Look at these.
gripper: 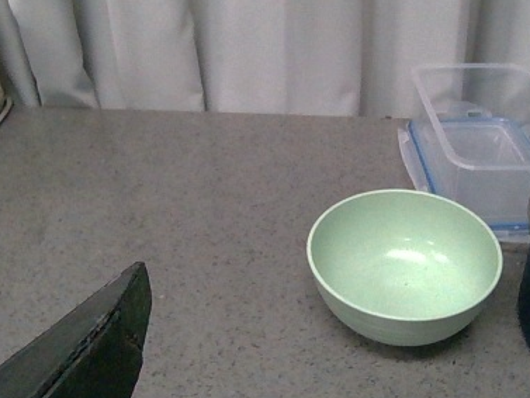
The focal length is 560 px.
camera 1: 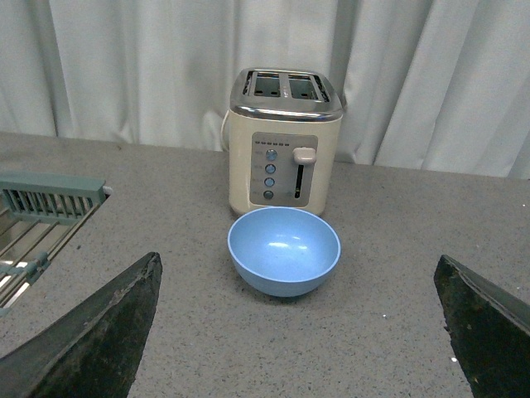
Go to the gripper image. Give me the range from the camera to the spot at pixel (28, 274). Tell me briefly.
Maybe 19.3 in.
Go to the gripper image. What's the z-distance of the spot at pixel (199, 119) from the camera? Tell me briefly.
It's roughly 27.8 in from the lens.
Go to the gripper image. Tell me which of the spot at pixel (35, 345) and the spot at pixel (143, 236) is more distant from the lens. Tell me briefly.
The spot at pixel (143, 236) is further away.
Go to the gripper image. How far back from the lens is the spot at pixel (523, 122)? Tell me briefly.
Maybe 24.7 in.
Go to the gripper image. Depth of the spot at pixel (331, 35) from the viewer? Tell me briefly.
24.7 in.
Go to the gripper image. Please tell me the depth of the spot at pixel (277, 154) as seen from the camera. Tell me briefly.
Looks like 24.5 in.
